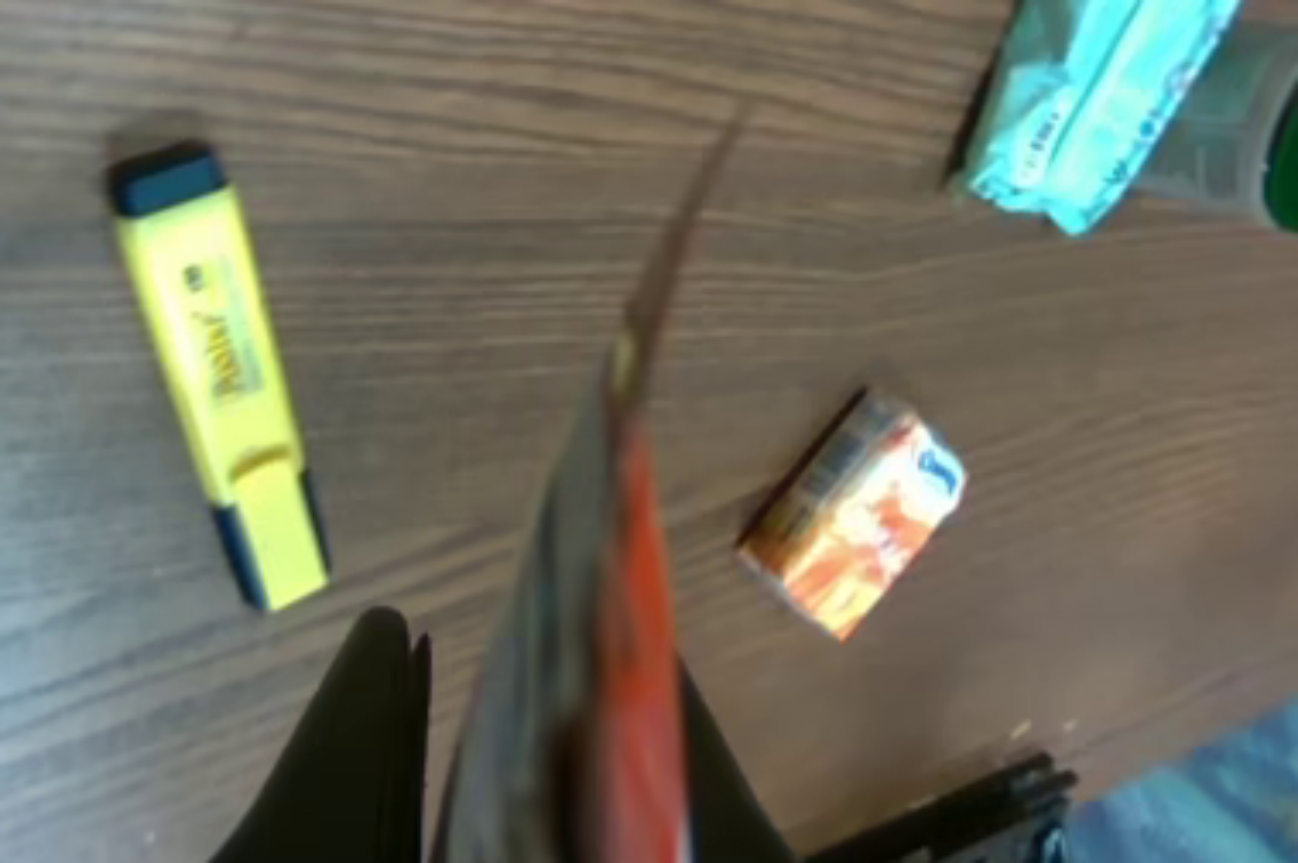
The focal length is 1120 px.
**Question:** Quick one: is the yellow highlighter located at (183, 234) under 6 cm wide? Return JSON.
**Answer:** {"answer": true}

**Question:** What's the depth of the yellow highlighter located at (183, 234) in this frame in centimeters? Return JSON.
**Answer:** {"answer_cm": 23.0}

